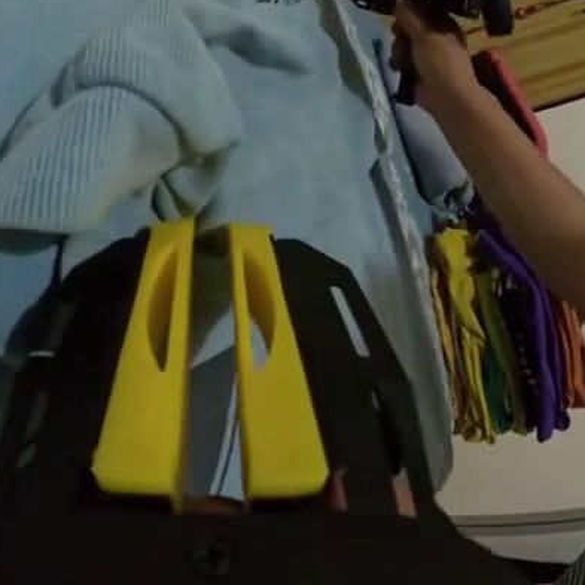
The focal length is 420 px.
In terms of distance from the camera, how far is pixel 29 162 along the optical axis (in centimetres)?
9.8

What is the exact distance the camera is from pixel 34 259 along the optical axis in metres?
0.116

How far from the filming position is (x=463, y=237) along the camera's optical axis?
678 millimetres

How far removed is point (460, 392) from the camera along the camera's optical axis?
674mm

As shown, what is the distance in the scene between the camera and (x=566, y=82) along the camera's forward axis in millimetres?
1221

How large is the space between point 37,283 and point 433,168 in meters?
0.690

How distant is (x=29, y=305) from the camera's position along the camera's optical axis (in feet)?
0.373

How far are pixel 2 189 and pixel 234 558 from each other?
106 millimetres

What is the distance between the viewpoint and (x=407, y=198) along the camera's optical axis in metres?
0.638

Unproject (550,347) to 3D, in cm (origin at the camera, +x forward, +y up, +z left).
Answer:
(61.4, -9.5, -41.2)

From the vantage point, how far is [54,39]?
0.124 meters

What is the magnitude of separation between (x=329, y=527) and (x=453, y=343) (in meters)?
0.673

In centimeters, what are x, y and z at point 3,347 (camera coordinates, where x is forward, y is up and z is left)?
(10.4, -1.9, 8.4)

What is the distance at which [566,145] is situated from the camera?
1.243 meters

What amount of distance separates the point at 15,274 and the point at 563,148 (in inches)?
63.20

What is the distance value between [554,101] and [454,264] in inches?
42.97

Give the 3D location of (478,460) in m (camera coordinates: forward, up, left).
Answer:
(1.592, -0.685, -0.772)
